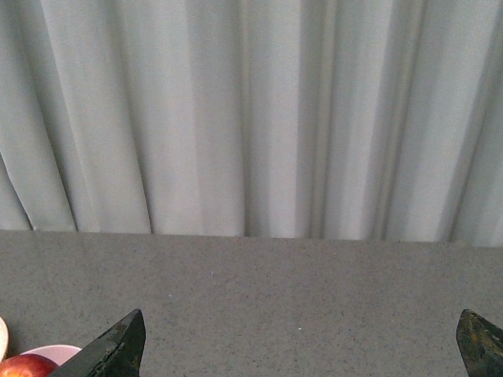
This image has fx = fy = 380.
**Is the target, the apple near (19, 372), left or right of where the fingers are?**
left

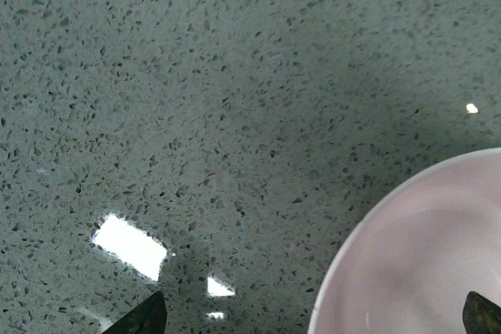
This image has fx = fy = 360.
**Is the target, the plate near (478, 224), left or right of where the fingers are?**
right

